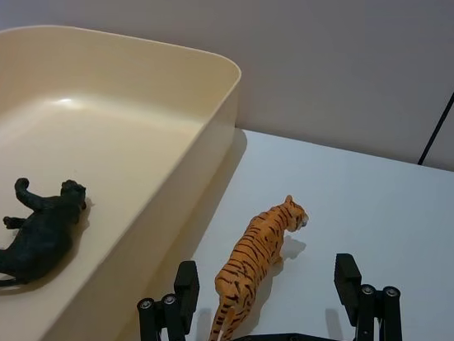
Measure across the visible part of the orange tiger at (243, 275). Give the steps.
Real size ~ 9.7 cm
Opposite edges: (212, 326), (293, 198)
Apparent size = sqrt((293 - 212)**2 + (326 - 198)**2) = 151 px
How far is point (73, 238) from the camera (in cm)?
24.9
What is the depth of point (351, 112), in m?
0.34
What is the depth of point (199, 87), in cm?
33.5
